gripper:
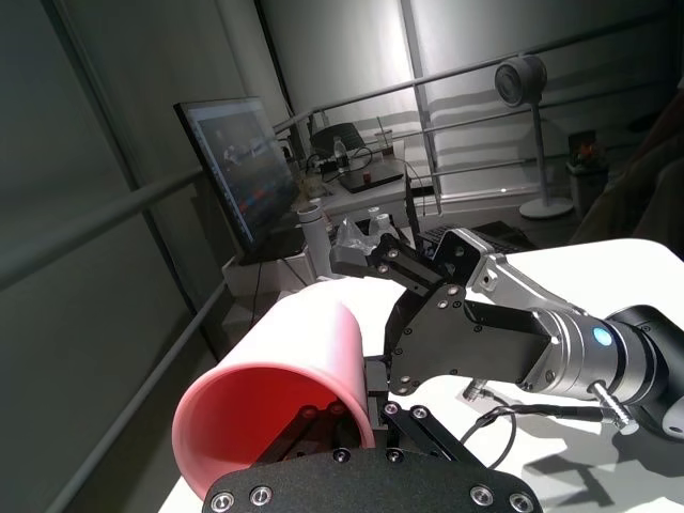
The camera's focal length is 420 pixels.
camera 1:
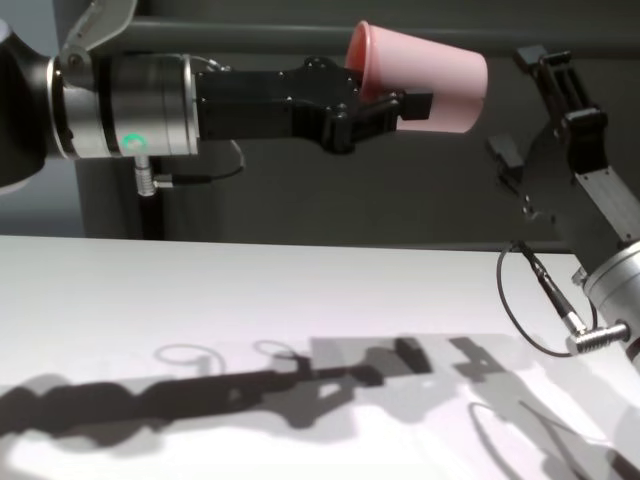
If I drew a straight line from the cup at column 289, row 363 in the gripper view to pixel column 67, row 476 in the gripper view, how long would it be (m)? 0.991 m
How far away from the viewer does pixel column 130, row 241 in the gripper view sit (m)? 1.165 m
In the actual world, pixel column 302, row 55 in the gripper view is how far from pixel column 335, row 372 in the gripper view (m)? 3.154 m
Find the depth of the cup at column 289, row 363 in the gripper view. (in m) 0.130 m
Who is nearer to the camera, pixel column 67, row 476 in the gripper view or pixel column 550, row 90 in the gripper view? pixel column 67, row 476 in the gripper view
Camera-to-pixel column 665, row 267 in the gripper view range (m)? 0.556 m
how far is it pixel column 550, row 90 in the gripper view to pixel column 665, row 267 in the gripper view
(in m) 2.480 m
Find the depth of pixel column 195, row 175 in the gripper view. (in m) 1.184 m
